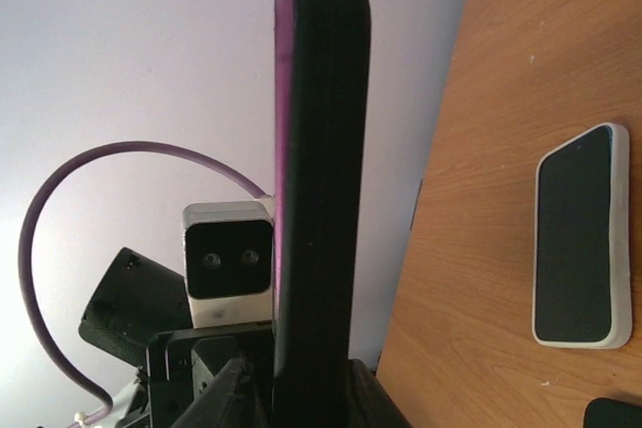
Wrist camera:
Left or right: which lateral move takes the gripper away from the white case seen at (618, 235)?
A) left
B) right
A
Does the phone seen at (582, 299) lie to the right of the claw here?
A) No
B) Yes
B
